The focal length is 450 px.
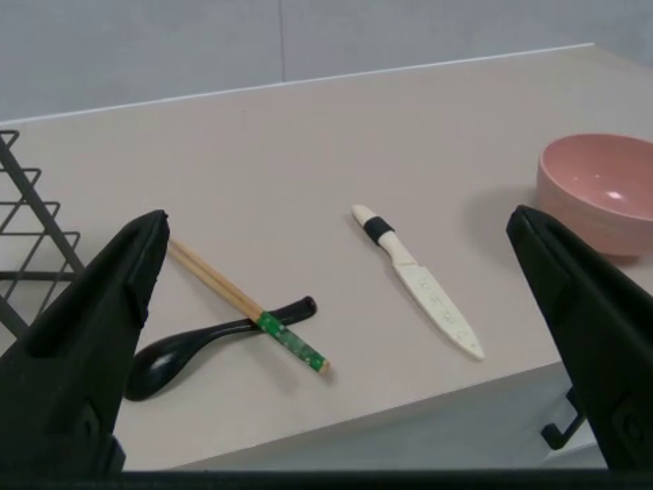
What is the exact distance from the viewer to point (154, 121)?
2.190 ft

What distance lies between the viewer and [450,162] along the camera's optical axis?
0.57 m

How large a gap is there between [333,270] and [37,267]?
287 millimetres

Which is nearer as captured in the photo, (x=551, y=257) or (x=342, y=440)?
(x=551, y=257)

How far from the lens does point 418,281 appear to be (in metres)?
0.40

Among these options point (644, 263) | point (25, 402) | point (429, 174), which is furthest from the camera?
point (429, 174)

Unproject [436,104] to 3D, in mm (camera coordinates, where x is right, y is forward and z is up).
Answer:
(168, 700, 218)

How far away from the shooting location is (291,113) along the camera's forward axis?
68.1 centimetres

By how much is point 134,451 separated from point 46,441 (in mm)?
267

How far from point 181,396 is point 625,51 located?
1.09 metres

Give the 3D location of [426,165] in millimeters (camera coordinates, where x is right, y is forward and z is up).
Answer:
(123, 561, 98)

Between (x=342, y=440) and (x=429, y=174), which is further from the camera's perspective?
(x=429, y=174)

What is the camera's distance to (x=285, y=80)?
2.530ft

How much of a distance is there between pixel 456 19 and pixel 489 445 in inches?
27.09

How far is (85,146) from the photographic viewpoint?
2.005ft

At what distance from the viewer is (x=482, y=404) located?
38.2cm

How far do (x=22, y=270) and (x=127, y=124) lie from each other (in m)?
0.33

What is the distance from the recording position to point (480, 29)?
818mm

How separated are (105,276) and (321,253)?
0.35m

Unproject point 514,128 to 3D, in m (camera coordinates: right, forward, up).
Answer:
(0.263, 0.637, 0.163)

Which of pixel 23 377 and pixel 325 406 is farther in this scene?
pixel 325 406

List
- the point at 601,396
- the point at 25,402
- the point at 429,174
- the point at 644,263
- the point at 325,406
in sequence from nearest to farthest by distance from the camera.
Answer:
the point at 25,402 → the point at 601,396 → the point at 325,406 → the point at 644,263 → the point at 429,174

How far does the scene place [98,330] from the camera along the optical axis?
0.08 m
